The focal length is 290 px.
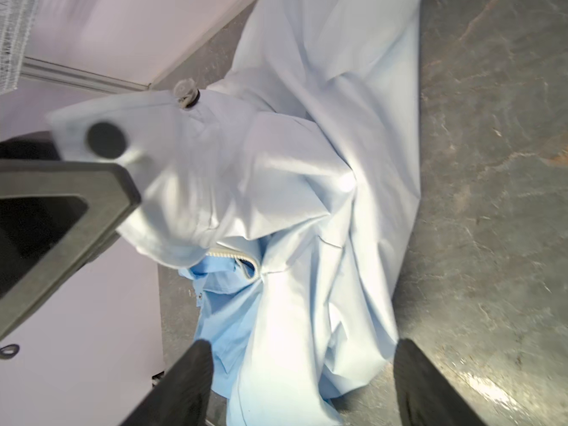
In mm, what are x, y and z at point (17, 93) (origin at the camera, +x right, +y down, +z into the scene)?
(-575, -247, 644)

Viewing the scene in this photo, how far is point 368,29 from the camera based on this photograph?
0.262m

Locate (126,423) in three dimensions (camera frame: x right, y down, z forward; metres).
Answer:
(-0.036, 0.045, 0.072)

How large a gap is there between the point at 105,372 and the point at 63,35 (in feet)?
2.323

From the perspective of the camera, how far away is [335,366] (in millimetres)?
306

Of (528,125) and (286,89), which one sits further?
(286,89)

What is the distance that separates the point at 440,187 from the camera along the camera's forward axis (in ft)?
0.904

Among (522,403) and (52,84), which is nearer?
(522,403)

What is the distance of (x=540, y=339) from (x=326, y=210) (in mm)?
202

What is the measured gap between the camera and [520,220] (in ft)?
0.765

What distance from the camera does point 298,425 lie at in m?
0.365

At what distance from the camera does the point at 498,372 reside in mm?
254

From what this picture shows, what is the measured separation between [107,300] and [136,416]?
801 mm

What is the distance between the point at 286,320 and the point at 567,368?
0.234 metres

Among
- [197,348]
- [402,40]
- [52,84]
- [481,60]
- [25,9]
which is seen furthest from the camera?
[52,84]

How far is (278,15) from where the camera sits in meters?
0.296

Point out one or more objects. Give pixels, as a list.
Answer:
- dark snap (105, 138)

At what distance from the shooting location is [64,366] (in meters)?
0.693
